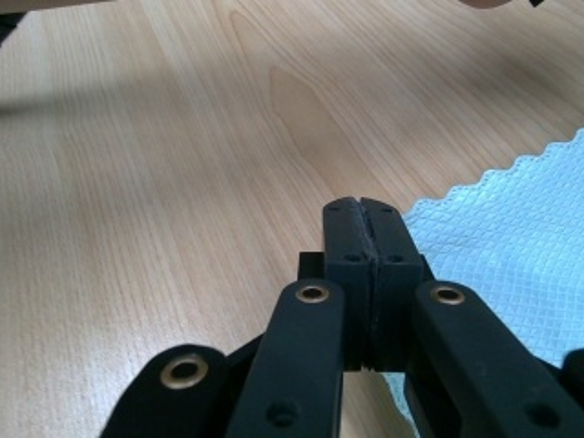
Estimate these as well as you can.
<question>From the camera's point of view, is the spot at pixel (444,20) or the spot at pixel (444,276) farther away? Tell me briefly.</question>
<answer>The spot at pixel (444,20) sits farther back.</answer>
<question>How much distance separates the camera from the spot at pixel (239,70)? Give it in millimeters. Tell me briefly.</question>
<answer>Looks like 205 millimetres.</answer>
<question>which is deeper the spot at pixel (247,227) or the spot at pixel (137,130)
Tell me briefly.</question>
<answer>Looks like the spot at pixel (137,130).</answer>
<question>Checking: how far is the spot at pixel (232,73) from my camera right now? Give it in millimeters. Tell me briefly.</question>
<answer>About 203 millimetres.</answer>
